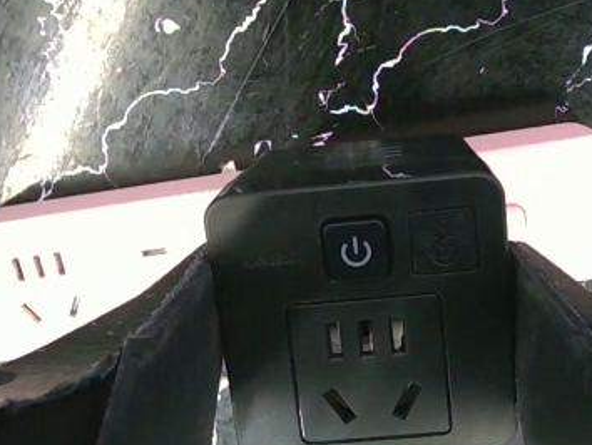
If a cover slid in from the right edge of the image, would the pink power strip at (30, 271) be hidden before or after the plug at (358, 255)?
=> after
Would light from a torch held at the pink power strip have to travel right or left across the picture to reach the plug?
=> right
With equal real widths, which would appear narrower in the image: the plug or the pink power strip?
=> the pink power strip
